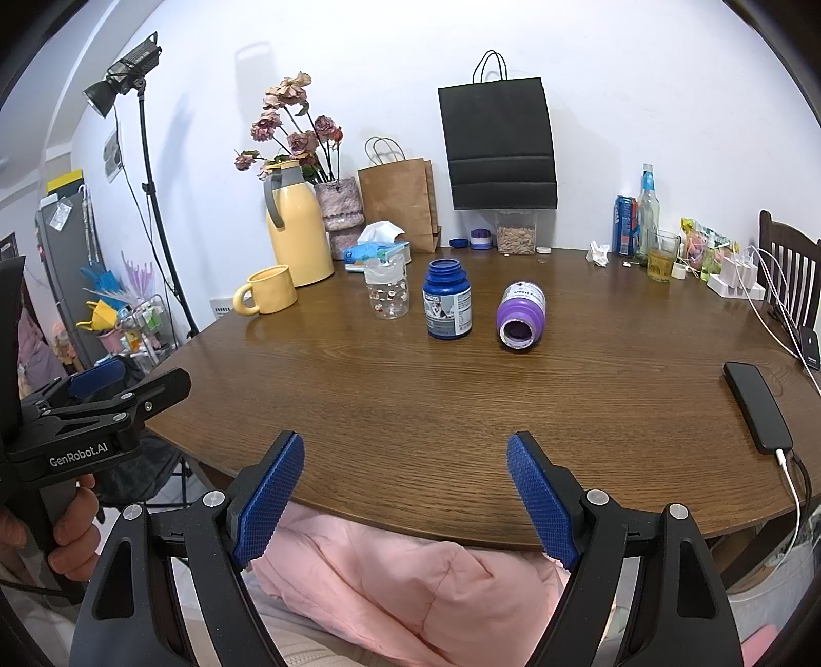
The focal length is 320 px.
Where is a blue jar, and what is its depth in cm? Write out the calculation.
Pixel: (446, 290)
Endpoints: (423, 300), (470, 297)
Span in pixels = sqrt((470 - 423)^2 + (300 - 297)^2) = 47 px
Physical span: about 6.2 cm
Depth = focal length * physical span / span in pixels = 320 * 6.2 / 47 = 42.2 cm
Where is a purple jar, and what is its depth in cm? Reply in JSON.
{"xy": [520, 316], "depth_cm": 35.0}
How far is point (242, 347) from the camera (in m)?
0.497
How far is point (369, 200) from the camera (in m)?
0.837
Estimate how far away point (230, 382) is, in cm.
40.8
